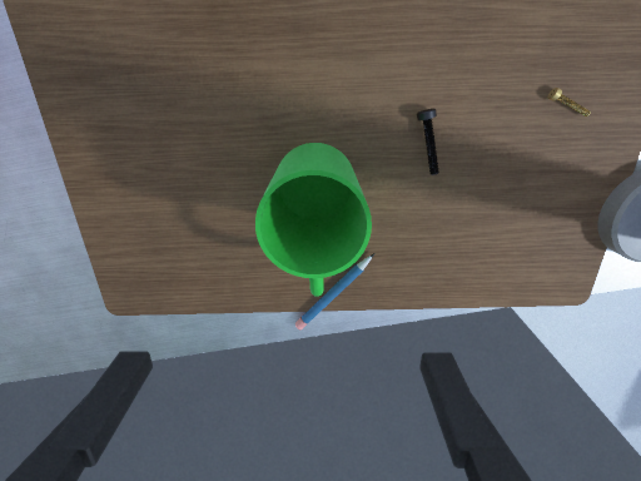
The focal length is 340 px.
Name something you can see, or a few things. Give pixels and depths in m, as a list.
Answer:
- mug (313, 214): 0.317 m
- bolt (430, 138): 0.284 m
- pen (332, 293): 0.346 m

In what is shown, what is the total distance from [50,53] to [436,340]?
33.37 inches

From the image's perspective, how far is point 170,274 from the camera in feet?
1.140

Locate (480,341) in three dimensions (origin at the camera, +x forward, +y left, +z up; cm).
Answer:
(80.8, -37.6, -23.7)

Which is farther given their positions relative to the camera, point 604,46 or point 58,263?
point 58,263

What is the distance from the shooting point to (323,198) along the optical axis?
31.1 centimetres

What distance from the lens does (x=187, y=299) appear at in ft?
1.180

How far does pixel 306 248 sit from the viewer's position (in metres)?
0.260

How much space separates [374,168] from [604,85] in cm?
19.3

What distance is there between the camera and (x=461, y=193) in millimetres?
314

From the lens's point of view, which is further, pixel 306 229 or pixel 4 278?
pixel 4 278

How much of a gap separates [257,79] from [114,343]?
12.70 inches

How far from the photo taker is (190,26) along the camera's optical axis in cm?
26.0

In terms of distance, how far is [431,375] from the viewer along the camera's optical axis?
9.6 cm

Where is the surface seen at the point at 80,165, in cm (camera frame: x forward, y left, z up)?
(30.2, 21.1, 6.6)

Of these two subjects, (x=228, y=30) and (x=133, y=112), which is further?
(x=133, y=112)

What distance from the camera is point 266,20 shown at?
0.258 m

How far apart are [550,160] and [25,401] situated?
1.257 meters
